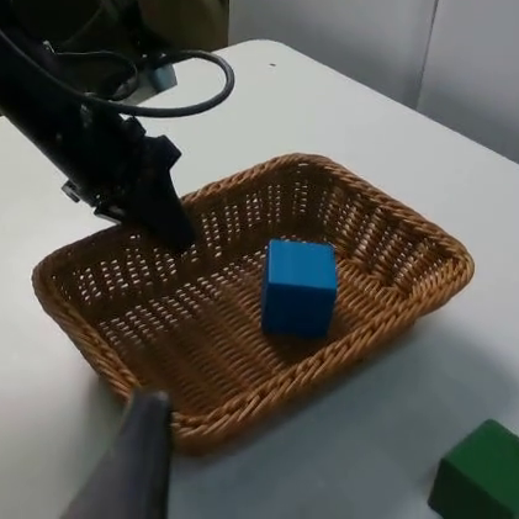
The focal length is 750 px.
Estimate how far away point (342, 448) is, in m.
0.513
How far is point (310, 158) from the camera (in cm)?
66.9
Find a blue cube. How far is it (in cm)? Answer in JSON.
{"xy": [298, 284], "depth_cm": 54.8}
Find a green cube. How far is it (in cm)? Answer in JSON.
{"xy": [493, 476], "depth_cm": 43.8}
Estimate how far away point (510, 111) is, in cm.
84.4
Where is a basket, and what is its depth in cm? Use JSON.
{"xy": [159, 321], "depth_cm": 60.5}
